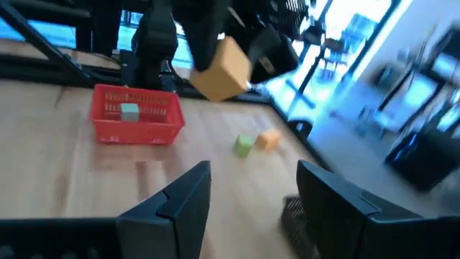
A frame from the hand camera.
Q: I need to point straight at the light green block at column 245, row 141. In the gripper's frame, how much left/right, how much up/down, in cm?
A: 1.2 centimetres right, 13.9 centimetres down
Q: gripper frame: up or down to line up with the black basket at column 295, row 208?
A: down
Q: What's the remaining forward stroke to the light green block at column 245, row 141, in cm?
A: 35.7 centimetres
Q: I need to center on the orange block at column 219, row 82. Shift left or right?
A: left
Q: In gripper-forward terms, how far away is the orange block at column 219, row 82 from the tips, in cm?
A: 7.6 centimetres
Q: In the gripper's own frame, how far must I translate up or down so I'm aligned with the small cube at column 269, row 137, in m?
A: 0.150 metres down
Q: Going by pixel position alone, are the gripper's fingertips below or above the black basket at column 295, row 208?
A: above
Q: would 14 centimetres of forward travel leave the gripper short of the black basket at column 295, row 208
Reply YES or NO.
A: YES
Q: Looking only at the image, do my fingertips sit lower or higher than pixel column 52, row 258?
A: higher
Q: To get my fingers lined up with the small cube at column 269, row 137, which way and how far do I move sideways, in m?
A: 0.068 metres right
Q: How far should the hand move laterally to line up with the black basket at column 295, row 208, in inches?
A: 3.5 inches right
